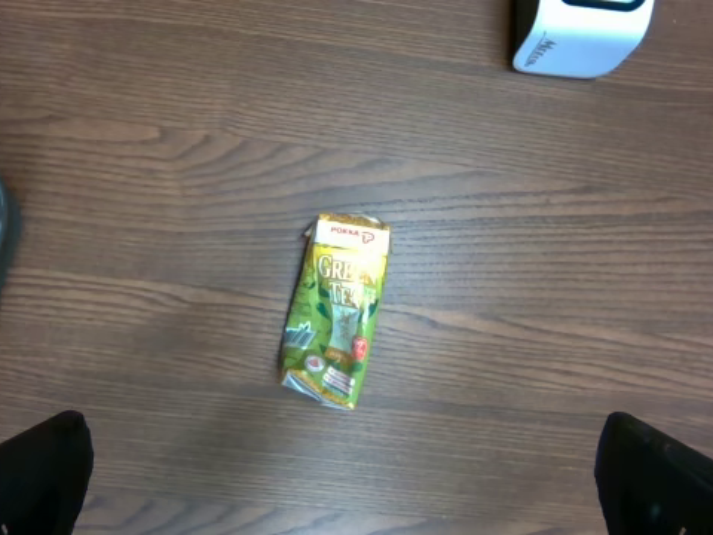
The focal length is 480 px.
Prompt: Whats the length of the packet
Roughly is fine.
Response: 13 centimeters

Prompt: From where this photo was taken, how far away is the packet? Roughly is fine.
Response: 34 centimeters

